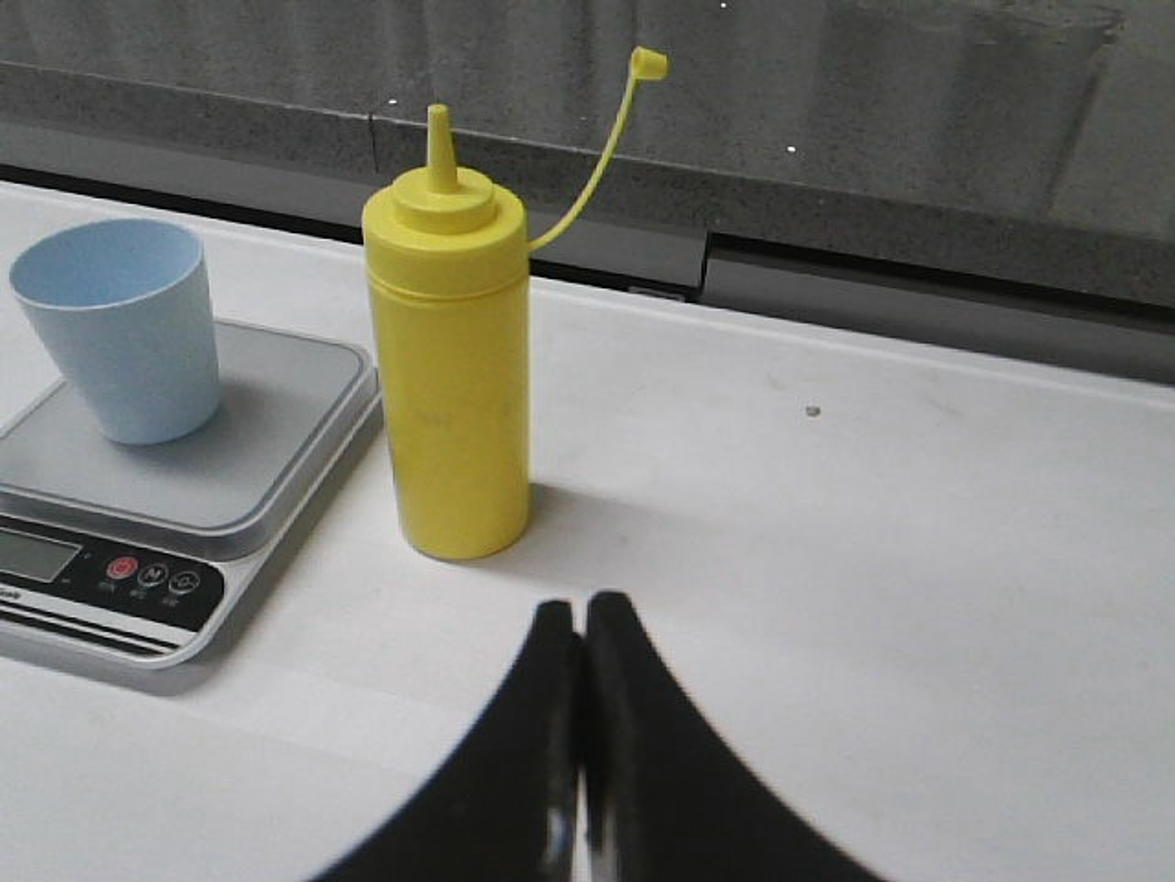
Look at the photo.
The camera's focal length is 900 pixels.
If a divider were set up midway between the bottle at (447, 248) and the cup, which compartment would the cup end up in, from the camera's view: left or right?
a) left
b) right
a
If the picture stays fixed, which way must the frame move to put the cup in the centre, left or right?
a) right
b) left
b
